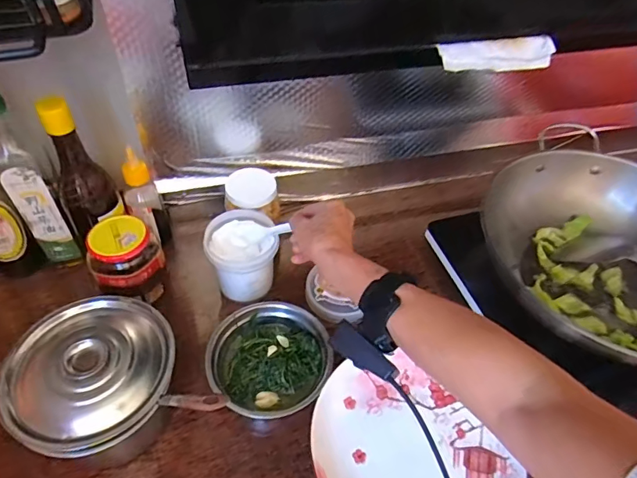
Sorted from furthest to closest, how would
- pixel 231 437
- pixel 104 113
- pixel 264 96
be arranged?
pixel 264 96, pixel 104 113, pixel 231 437

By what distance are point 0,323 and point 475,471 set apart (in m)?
0.651

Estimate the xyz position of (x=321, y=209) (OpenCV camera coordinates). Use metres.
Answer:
(0.003, -0.034, 0.519)

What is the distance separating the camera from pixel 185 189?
71.0 cm

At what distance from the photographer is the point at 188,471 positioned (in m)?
0.503

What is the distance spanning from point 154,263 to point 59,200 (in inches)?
5.51

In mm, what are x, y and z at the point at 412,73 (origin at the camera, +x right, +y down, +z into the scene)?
(183, -321, 887)

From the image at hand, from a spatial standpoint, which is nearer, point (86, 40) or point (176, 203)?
point (86, 40)

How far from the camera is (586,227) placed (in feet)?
2.292

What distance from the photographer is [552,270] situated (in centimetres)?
65.9

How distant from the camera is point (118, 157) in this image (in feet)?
2.096

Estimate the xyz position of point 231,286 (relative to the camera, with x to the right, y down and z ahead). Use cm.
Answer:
(-11.7, 6.5, 62.1)

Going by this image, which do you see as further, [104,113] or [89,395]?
[104,113]

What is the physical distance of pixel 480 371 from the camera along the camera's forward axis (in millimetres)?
331

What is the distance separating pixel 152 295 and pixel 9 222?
0.199 meters

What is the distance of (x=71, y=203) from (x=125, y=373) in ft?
0.755

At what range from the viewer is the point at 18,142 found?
1.833ft

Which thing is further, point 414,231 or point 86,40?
point 414,231

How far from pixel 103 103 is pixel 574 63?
1.297 metres

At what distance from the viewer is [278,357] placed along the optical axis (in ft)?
1.869

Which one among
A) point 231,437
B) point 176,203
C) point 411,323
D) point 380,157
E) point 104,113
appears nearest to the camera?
point 411,323

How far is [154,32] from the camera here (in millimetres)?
749

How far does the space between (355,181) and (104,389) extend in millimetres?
507
